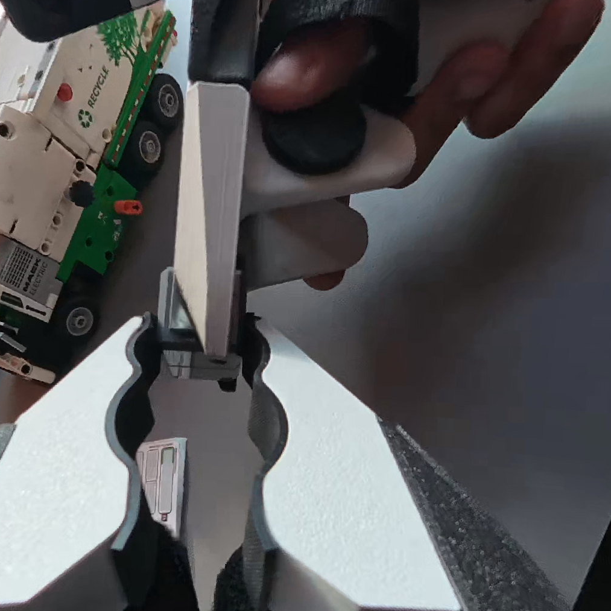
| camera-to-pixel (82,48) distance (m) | 0.250 |
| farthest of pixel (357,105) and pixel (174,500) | pixel (174,500) |
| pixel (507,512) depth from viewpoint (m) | 0.175 |
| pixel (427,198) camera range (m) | 0.236 |
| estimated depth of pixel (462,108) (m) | 0.180 |
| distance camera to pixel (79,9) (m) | 0.190 |
